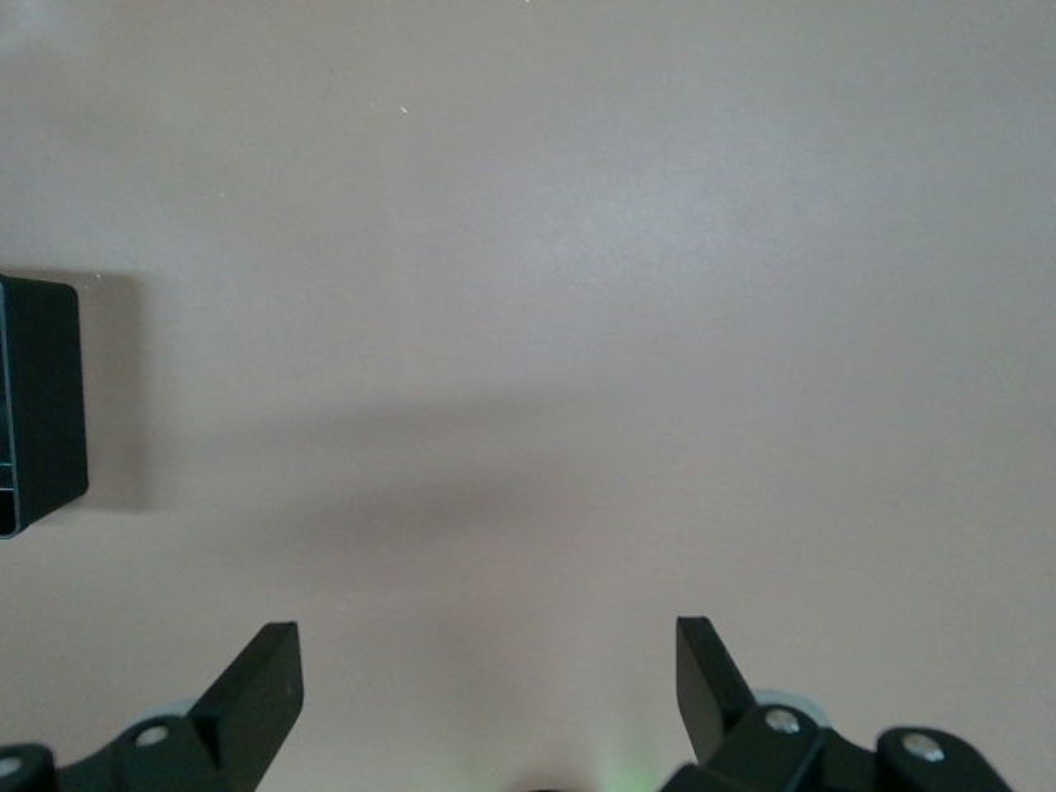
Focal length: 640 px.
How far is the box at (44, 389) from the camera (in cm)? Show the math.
Real span ≈ 22.2 cm
Edge pixels: (44, 281), (44, 517)
Span in the image = 517 - 281 = 236 px
Distance = focal length · real span / span in the image = 640 · 22.2 / 236 = 60.2 cm
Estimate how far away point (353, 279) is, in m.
0.632
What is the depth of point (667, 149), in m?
0.601
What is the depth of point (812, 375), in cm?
62.8
